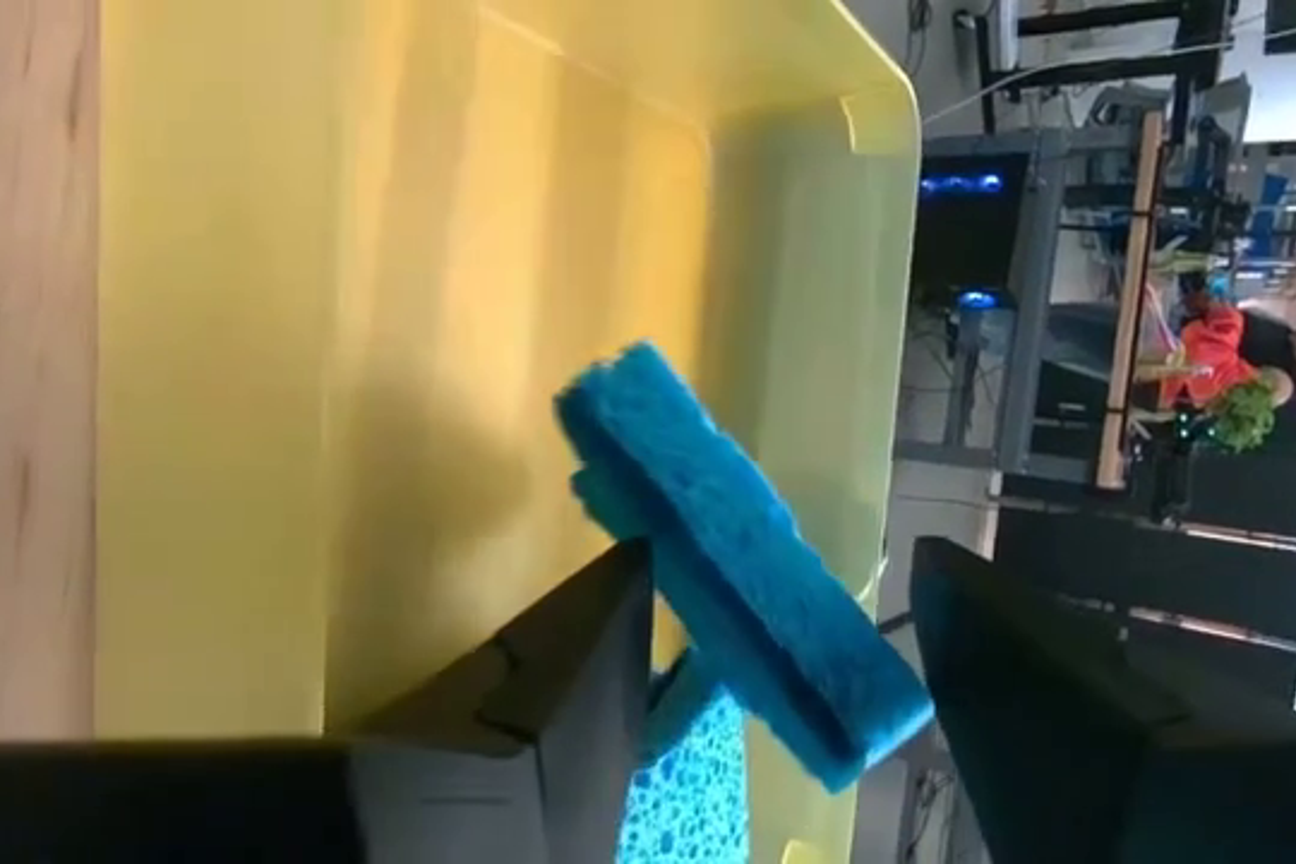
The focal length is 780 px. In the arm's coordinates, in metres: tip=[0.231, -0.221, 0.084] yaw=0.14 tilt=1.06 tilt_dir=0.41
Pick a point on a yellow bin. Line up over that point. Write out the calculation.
Yellow bin: at (421, 289)
Spot straight below the gripper: (785, 562)
Error right in the image ~ 0.013 m (measured in the arm's xy plane; from this camera angle, the point appears left of the landing spot)
Error up in the image ~ 0.042 m
Image right, in the arm's axes = (cos(yaw), sin(yaw)) = (cos(0.14), sin(0.14)) = (0.990, 0.140)
Image up, in the arm's axes = (-sin(yaw), cos(yaw)) = (-0.140, 0.990)
Move = error right * image right + error up * image up = 0.013 * (0.990, 0.140) + 0.042 * (-0.140, 0.990) = (0.007, 0.043) m
Goal = tip + move = (0.231, -0.221) + (0.007, 0.043) = (0.238, -0.178) m
Length of the move = sqrt(0.007**2 + 0.043**2) = 0.044 m
Lined up before moving (within 0.02 m)? 0.044 >= 0.02, so no
